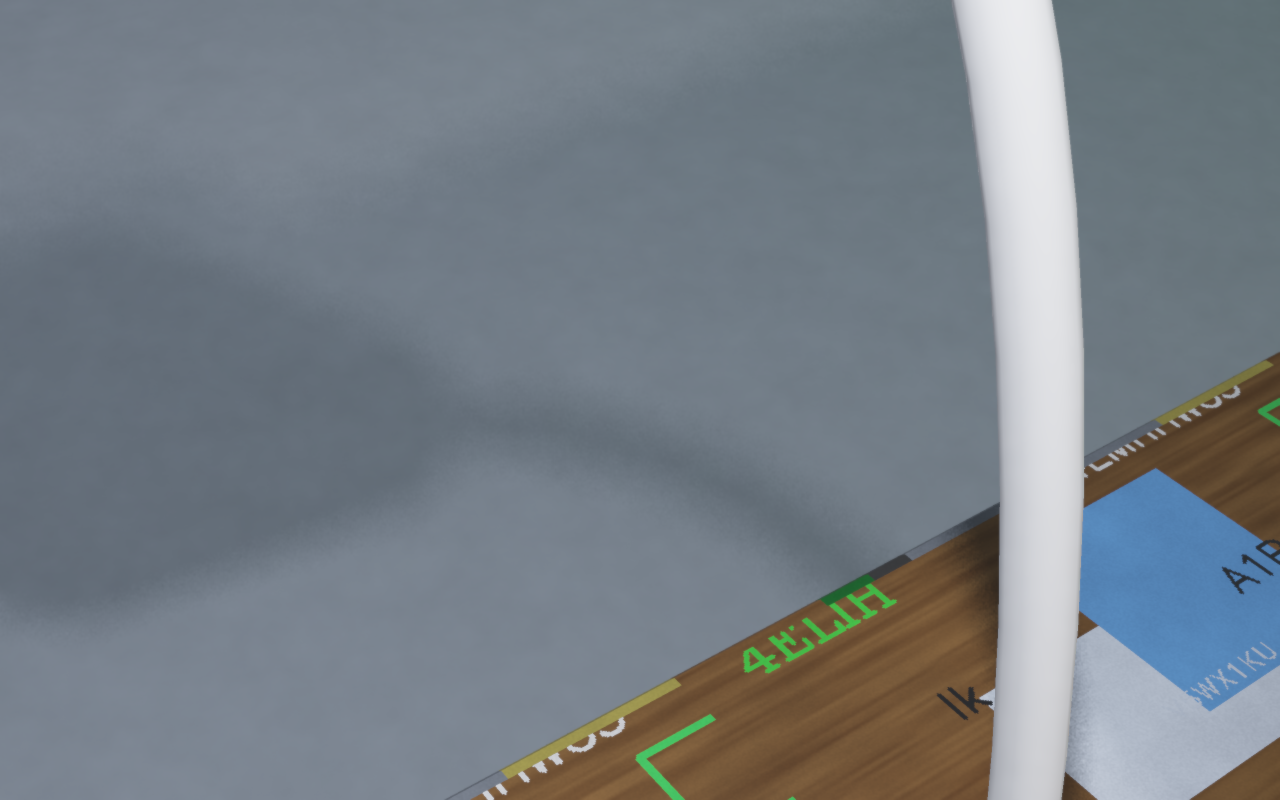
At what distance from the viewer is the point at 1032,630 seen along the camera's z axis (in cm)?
28.1

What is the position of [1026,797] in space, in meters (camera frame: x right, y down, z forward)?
(0.065, 0.067, 0.303)

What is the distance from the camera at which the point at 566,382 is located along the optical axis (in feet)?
5.267

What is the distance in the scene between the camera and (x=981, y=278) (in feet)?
5.721

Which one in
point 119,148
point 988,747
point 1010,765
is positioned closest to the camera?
point 1010,765

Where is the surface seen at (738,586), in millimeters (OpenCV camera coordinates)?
(77, 146, 1401)

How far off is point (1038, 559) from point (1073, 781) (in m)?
0.220

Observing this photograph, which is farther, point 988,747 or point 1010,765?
point 988,747

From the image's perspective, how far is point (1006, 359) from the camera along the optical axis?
0.840ft

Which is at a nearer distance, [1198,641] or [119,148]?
[1198,641]

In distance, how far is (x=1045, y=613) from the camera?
0.914 ft

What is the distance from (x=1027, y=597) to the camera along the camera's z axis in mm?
278

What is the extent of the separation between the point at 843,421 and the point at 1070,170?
4.365 ft

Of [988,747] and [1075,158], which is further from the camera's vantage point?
[1075,158]

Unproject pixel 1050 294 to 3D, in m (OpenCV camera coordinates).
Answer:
(0.057, -0.015, 0.247)

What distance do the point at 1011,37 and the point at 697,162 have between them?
5.566ft

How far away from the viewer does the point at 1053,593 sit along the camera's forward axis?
27.7cm

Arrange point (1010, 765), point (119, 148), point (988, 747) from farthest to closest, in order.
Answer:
point (119, 148) → point (988, 747) → point (1010, 765)

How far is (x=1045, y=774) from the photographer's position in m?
0.300

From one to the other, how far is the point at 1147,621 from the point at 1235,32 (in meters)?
1.819

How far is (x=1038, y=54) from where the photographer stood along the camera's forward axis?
230mm

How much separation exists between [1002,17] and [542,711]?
111.1 centimetres
